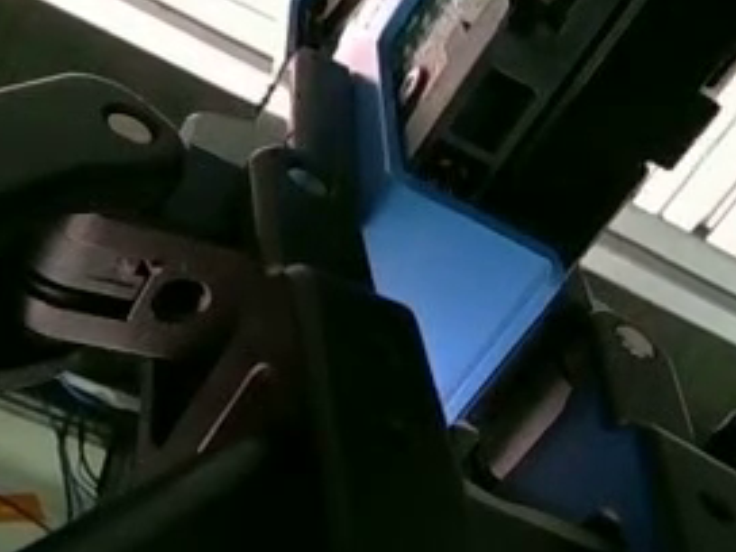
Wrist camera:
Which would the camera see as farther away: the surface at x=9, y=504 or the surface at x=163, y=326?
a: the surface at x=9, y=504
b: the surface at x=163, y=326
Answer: a: the surface at x=9, y=504
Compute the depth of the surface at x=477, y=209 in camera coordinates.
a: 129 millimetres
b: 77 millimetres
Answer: a: 129 millimetres
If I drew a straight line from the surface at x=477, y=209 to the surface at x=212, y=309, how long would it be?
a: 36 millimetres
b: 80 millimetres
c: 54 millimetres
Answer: a: 36 millimetres
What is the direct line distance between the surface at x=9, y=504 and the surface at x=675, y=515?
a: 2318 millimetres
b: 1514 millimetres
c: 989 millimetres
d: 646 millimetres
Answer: b: 1514 millimetres
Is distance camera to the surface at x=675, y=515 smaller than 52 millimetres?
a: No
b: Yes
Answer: a: No
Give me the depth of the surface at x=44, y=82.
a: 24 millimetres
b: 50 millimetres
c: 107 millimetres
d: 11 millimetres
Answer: c: 107 millimetres
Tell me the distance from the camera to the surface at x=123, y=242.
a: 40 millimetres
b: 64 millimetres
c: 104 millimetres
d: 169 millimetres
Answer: c: 104 millimetres
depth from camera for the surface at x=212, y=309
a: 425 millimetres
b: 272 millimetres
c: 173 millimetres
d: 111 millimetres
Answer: d: 111 millimetres
